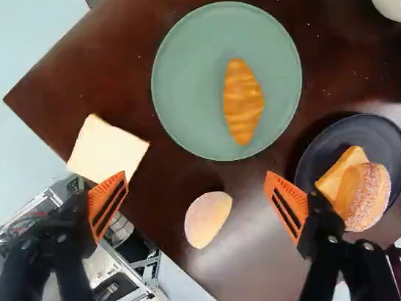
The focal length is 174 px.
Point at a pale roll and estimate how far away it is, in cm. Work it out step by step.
Location: (207, 218)
Endpoints: (188, 242), (222, 192)
Span in pixels = √((222 - 188)² + (242 - 192)²) = 60 px
Actual span ≈ 11.1 cm
Distance from the camera = focal length · actual span / span in pixels = 174 · 11.1 / 60 = 32.2 cm
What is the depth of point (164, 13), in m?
0.284
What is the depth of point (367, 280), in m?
0.084
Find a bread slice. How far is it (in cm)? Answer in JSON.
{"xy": [105, 150], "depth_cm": 30.2}
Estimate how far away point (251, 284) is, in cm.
40.4
